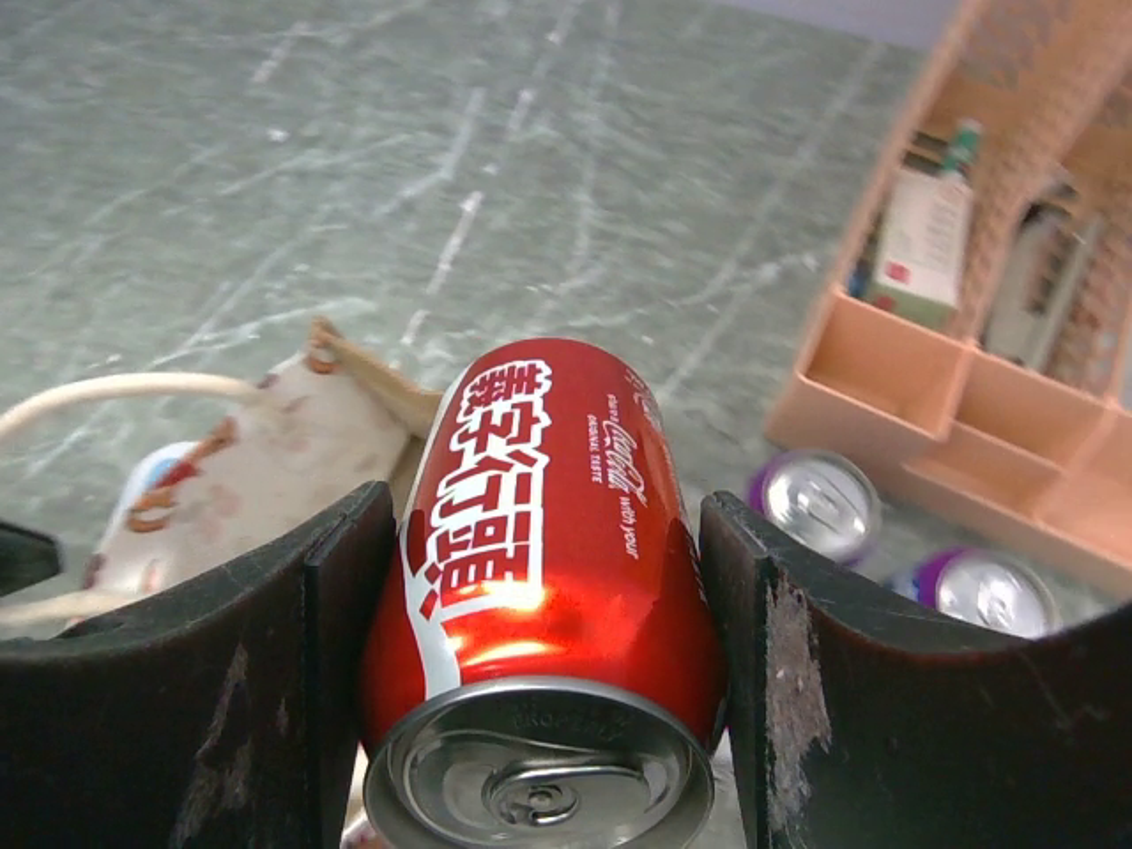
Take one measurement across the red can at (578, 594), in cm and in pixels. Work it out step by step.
Physical size ~ 5.4 cm
Edge pixels: (384, 594), (703, 594)
Size in pixels = 703 - 384 = 319 px
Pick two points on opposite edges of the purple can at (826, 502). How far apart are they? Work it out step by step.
Physical size ~ 5.9 cm
Edge pixels: (770, 463), (876, 537)
Size in pixels = sqrt((876 - 770)**2 + (537 - 463)**2) = 129 px
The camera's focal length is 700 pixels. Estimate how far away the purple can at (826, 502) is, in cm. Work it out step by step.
Distance from the camera = focal length * physical size / size in pixels = 700 * 5.9 / 129 = 32.0 cm
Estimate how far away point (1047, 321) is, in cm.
46.0
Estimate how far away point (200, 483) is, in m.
0.321
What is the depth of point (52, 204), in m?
0.539
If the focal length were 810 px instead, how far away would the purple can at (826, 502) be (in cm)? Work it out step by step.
Distance from the camera = focal length * physical size / size in pixels = 810 * 5.9 / 129 = 37.0 cm
